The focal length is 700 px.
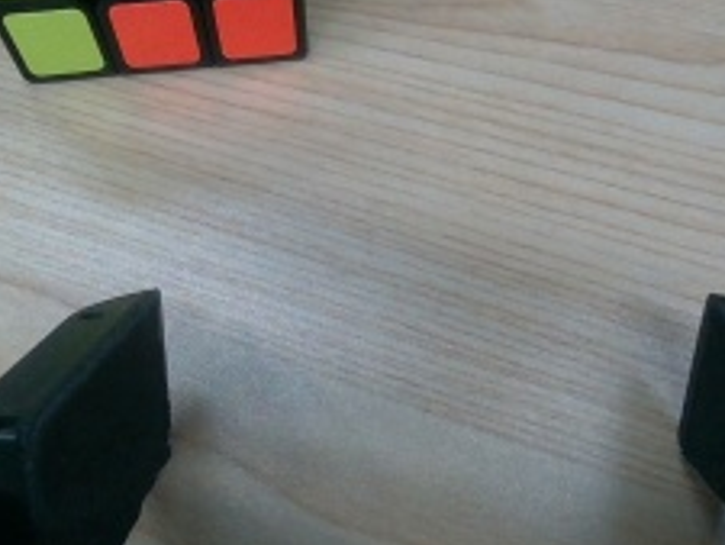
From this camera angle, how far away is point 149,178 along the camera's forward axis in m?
0.125

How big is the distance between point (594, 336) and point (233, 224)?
0.062 m

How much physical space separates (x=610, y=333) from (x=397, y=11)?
0.263ft

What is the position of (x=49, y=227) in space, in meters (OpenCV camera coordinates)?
(-0.053, -0.008, 0.119)

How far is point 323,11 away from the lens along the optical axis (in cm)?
14.7

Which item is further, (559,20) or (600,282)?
(559,20)

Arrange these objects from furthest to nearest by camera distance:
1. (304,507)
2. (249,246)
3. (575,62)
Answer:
(575,62) → (249,246) → (304,507)

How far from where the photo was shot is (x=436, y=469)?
0.098 meters

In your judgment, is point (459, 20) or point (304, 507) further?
point (459, 20)

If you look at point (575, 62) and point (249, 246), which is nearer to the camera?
point (249, 246)

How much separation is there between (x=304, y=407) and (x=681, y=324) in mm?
60

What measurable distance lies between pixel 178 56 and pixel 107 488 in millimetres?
90

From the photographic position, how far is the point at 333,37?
0.143m

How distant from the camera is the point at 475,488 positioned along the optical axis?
0.097 m

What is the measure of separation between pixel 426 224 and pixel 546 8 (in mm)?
60

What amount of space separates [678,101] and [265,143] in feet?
0.256

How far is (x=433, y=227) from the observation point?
0.119 m

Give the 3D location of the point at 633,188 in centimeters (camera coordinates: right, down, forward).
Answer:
(4.7, -1.5, 12.3)

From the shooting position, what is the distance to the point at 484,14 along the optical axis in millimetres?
146

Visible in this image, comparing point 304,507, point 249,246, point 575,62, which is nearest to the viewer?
point 304,507

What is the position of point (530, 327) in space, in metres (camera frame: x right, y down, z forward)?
(0.026, 0.009, 0.110)

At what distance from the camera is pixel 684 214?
121 millimetres

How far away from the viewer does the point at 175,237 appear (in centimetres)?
11.8
